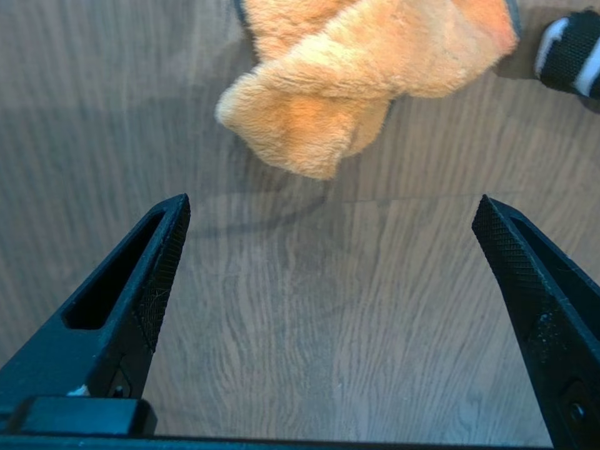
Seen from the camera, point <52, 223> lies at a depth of 242 mm.
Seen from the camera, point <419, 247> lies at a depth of 287 mm.
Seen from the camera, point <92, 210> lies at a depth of 242 mm.
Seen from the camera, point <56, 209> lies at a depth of 238 mm.
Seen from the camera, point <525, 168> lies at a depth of 266 mm.
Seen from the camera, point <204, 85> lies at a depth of 214 mm.
